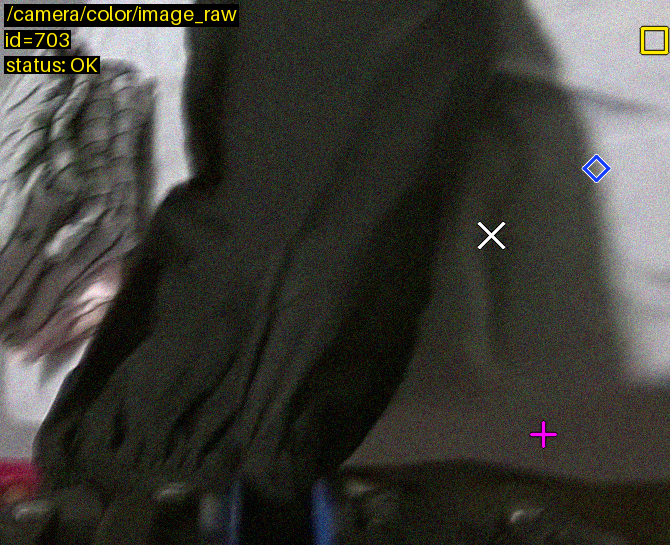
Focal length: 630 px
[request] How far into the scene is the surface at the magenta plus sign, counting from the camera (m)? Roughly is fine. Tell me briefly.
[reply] Around 0.26 m.
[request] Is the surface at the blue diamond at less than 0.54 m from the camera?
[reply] yes
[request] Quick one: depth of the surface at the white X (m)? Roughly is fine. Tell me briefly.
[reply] It's roughly 0.26 m from the lens.
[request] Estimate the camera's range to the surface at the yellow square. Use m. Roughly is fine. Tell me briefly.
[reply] I'd estimate 0.22 m.
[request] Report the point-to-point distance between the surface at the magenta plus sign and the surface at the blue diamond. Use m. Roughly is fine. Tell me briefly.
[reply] Close to 0.11 m.
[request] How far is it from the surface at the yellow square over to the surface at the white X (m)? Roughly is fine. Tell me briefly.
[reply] Straight line: 0.11 m.
